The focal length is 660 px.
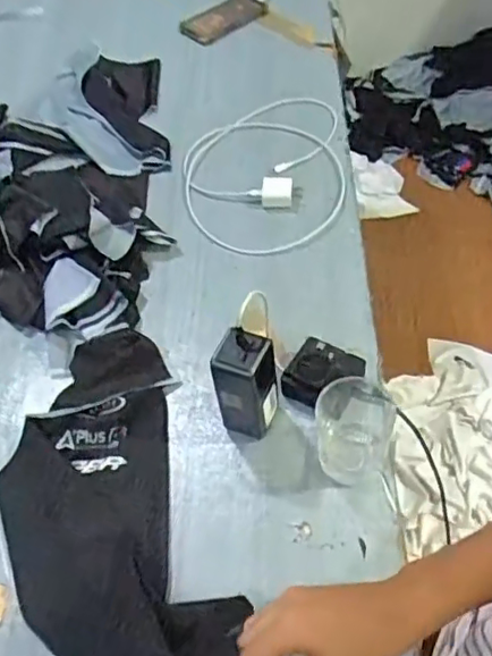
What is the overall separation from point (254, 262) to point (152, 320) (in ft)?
0.546

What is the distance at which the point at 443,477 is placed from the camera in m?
1.393

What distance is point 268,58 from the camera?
4.082 feet

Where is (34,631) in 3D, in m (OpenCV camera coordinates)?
(-0.203, 0.291, 0.626)

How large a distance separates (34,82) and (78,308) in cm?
67.9

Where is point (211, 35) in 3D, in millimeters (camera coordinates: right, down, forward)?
(-61, -529, 1249)

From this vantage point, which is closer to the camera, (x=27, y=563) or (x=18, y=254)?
(x=27, y=563)

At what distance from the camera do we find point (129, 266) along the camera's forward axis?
2.926 ft

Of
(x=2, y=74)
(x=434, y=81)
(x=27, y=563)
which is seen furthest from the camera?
(x=434, y=81)

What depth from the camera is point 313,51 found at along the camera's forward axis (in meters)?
1.226

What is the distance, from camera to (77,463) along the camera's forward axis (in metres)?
0.741

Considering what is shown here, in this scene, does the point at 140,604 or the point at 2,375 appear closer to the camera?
the point at 140,604

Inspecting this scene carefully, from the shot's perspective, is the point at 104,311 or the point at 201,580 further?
the point at 104,311

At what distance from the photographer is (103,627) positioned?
61.6 cm

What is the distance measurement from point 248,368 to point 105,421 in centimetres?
20.8

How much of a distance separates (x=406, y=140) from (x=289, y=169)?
4.082 feet

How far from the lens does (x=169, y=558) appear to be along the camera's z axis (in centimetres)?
66.3

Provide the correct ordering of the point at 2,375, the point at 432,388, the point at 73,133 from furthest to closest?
the point at 432,388, the point at 73,133, the point at 2,375

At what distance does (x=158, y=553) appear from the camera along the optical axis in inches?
26.34

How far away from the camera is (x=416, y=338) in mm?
1849

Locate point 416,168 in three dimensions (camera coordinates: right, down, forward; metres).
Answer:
(0.536, -0.497, 2.087)

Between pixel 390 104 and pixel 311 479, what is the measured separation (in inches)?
69.13

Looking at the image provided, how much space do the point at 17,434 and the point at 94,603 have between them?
0.724 ft
